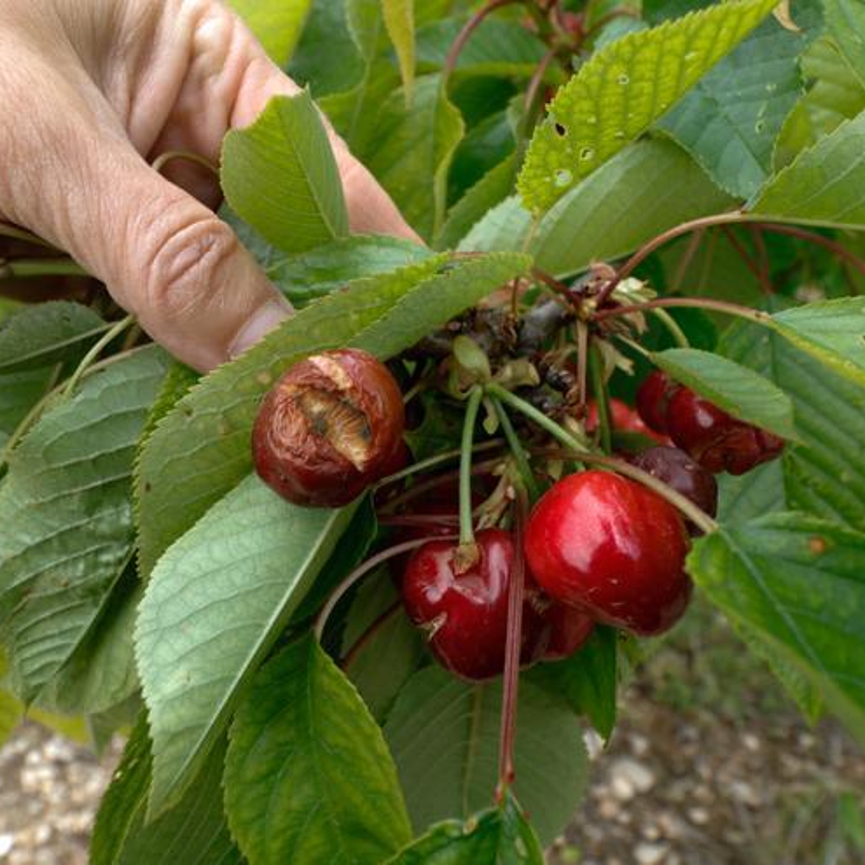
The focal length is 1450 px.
<question>Work out which of the brown damaged cherry at pixel x=329, y=429 and the leaf with holes at pixel x=72, y=544 is closer to the camera.</question>
<answer>That would be the brown damaged cherry.</answer>
<question>The brown damaged cherry at pixel x=329, y=429 and the leaf with holes at pixel x=72, y=544: distance (centimeters)?</question>
<answer>Close to 6.4cm.</answer>
<question>Quick one: depth of the point at x=294, y=345 (centimeters)?</question>
<answer>Approximately 20.6cm.</answer>
<question>Is the red cherry at pixel x=610, y=551 more remote from the camera than the point at x=771, y=89?</question>
<answer>Nope.</answer>
<question>How far back from the lens is the green leaf at pixel x=242, y=385 (centimeters)?</question>
<answer>It's about 20.7cm away.</answer>
<question>What's the z-distance of the cherry stem at pixel x=511, y=647 from the camera (centimeters)?</question>
<answer>That's 20.3cm.</answer>
